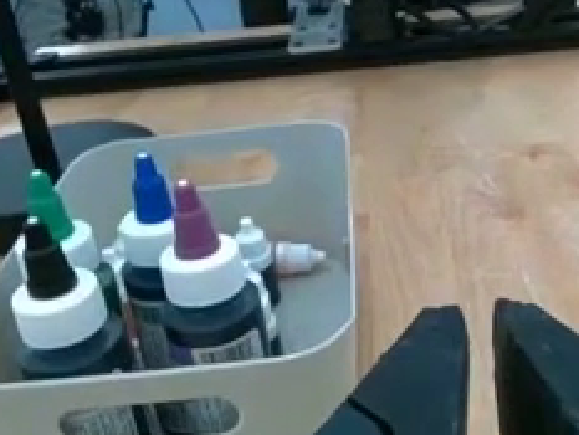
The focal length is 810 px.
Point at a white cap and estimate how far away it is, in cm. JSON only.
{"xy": [60, 321], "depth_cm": 25.6}
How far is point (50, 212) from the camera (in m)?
0.284
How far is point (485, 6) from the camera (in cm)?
79.5
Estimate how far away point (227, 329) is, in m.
0.274
